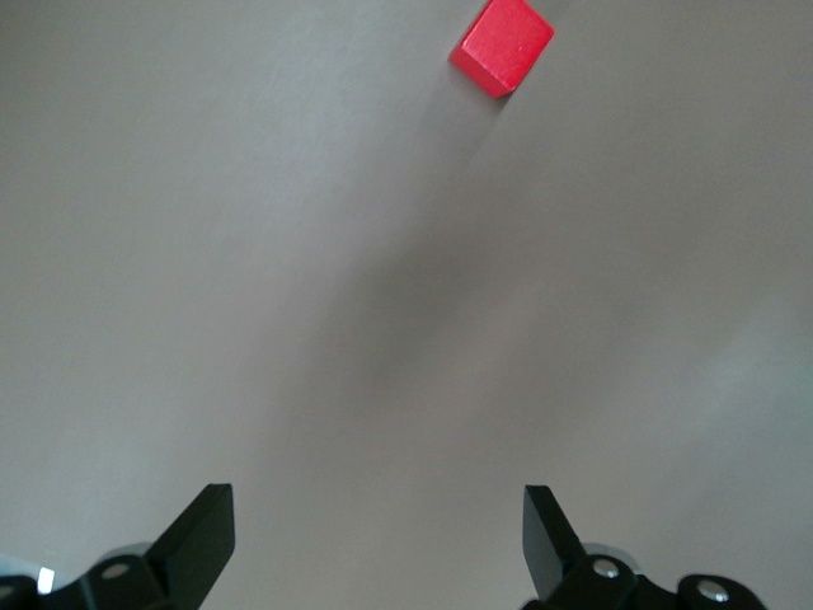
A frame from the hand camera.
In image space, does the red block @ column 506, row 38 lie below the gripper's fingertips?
No.
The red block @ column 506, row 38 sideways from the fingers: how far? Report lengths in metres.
0.074 metres right.
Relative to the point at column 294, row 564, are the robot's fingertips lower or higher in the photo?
Higher.
